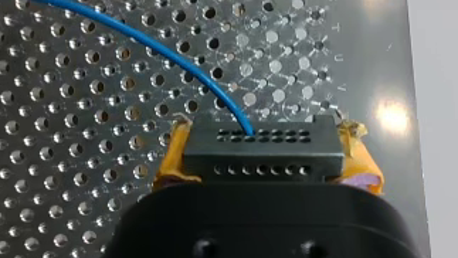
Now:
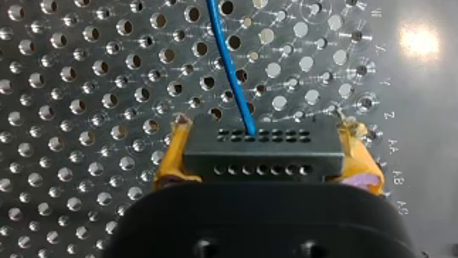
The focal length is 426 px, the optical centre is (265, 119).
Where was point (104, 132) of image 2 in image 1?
[92, 145]
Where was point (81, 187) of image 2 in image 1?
[64, 196]
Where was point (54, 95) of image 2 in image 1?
[51, 108]
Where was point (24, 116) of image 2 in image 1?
[20, 126]
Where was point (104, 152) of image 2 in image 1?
[90, 163]
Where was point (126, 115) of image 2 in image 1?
[115, 131]
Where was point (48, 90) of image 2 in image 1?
[46, 103]
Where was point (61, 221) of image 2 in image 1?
[42, 227]
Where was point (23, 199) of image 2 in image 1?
[7, 204]
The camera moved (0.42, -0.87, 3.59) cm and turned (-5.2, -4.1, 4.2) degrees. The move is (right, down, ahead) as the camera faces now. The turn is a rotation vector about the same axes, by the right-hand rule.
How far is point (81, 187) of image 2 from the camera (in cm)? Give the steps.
In image 1: (64, 196)
Lens distortion: small
Corrected for the turn = (64, 196) rotated by (5.2, 4.1, -4.2) degrees = (107, 168)
Shift in x = 107 − 81 = 26 px
Pixels from centre = 107 − 265 = -158 px
Depth = (focal length × move right − pixels from centre × move ahead) / shift = (426 × 0.42 − (-158) × 3.59) / 26 = (178.92 − (-567.22)) / 26 = 746.14 / 26 = 28.7 cm
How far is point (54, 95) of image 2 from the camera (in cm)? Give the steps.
In image 1: (51, 108)
Lens distortion: small
Corrected for the turn = (51, 108) rotated by (5.2, 4.1, -4.2) degrees = (85, 84)
Shift in x = 85 − 54 = 31 px
Pixels from centre = 85 − 265 = -180 px
Depth = (focal length × move right − pixels from centre × move ahead) / shift = (426 × 0.42 − (-180) × 3.59) / 31 = (178.92 − (-646.2)) / 31 = 825.12 / 31 = 26.6 cm
